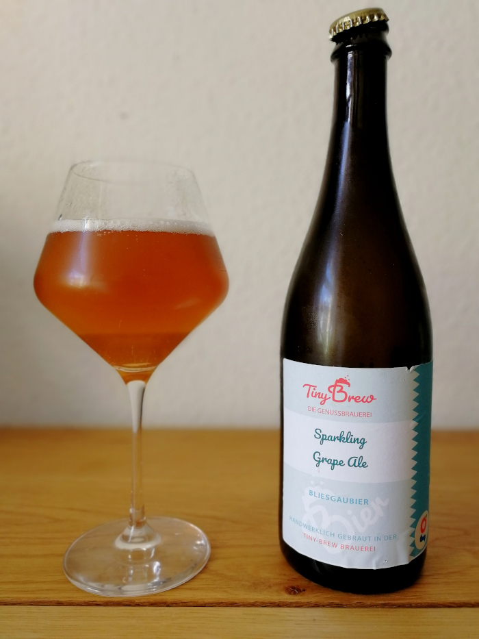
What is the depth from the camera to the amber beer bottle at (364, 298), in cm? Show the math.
Edge pixels: (356, 11), (356, 592)
Physical span across the line of sight ≈ 33.0 cm
Span in the image = 592 - 11 = 581 px
Focal length ≈ 500 px
Depth = focal length · physical span / span in the image = 500 · 33.0 / 581 = 28.4 cm
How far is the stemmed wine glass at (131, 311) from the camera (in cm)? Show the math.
Edge pixels: (131, 160), (131, 595)
Physical span across the line of sight ≈ 24.6 cm
Span in the image = 595 - 160 = 435 px
Depth = focal length · physical span / span in the image = 500 · 24.6 / 435 = 28.3 cm
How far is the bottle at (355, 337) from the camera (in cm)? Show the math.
Edge pixels: (363, 10), (352, 592)
Physical span across the line of sight ≈ 33.1 cm
Span in the image = √((363 - 352)² + (592 - 10)²) = 582 px
Depth = focal length · physical span / span in the image = 500 · 33.1 / 582 = 28.4 cm
